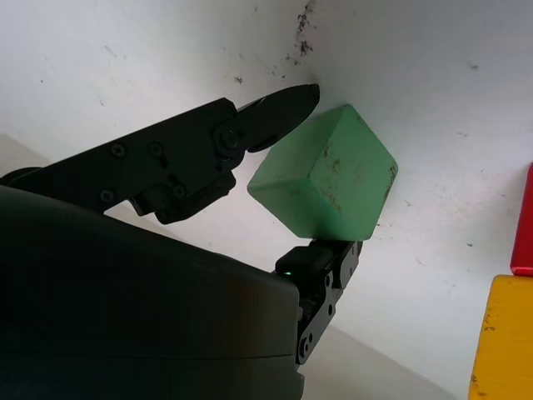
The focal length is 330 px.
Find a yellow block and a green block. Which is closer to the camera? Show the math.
Yellow block: at (502, 377), depth: about 9.9 cm
Green block: at (325, 179), depth: about 13.9 cm
Compare the depths: 9.9 < 13.9
Closer to the camera: yellow block
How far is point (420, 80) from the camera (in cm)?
12.5
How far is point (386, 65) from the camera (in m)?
0.127
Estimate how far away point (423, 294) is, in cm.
31.2
